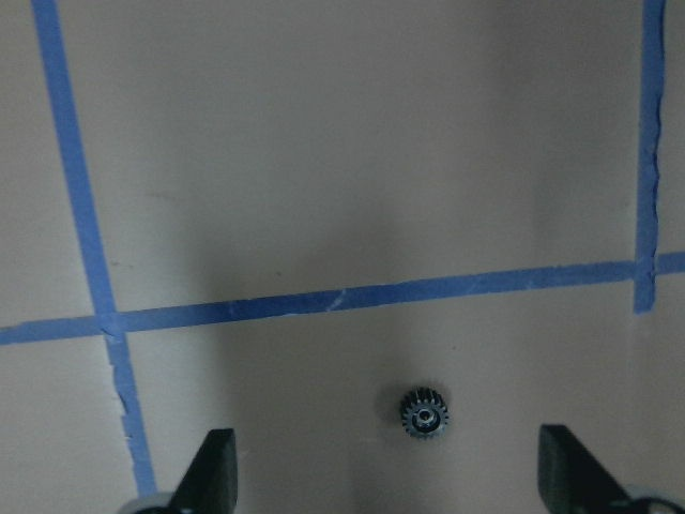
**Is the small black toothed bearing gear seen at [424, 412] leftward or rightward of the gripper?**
Right.

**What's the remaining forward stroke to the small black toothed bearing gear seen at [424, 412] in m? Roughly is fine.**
0.07 metres.

